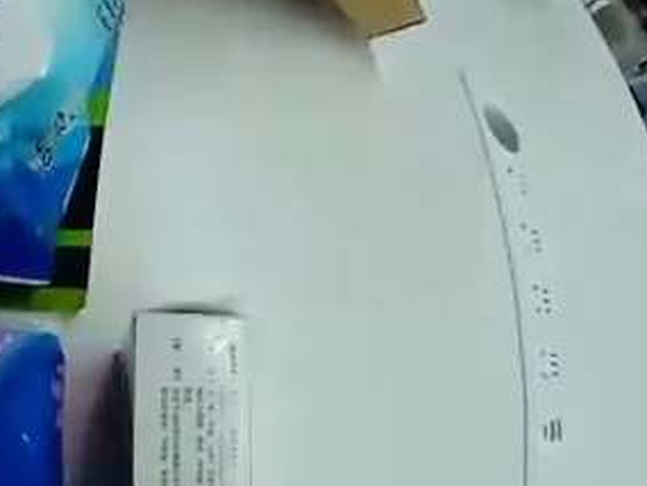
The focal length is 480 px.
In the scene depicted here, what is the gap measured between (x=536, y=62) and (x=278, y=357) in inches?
18.01

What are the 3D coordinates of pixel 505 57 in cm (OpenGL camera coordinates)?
(18.2, 17.8, -41.4)

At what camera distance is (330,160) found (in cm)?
23.4

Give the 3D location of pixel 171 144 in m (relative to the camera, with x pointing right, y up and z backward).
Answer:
(-0.061, 0.042, -0.189)

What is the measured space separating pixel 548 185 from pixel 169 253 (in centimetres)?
31.9

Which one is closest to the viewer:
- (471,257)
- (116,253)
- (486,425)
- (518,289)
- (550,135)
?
(116,253)

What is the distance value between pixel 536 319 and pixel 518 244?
0.05 meters

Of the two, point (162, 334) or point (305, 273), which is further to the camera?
point (305, 273)

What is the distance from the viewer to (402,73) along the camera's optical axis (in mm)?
299

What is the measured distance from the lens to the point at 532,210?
0.34m

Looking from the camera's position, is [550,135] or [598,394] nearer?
[598,394]

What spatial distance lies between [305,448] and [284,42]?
205 mm

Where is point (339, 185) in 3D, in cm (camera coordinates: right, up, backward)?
(0.8, 2.8, -23.1)

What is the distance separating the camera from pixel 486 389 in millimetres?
248

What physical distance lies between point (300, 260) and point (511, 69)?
33.4 cm

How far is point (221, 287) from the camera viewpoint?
180mm

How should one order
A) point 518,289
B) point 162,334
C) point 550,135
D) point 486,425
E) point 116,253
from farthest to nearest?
1. point 550,135
2. point 518,289
3. point 486,425
4. point 116,253
5. point 162,334

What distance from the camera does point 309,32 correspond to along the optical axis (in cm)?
26.5

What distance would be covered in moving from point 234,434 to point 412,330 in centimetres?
13.8

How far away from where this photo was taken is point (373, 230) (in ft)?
0.77

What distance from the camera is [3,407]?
0.09 m

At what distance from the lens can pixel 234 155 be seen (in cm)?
20.4

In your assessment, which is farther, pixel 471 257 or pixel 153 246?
pixel 471 257
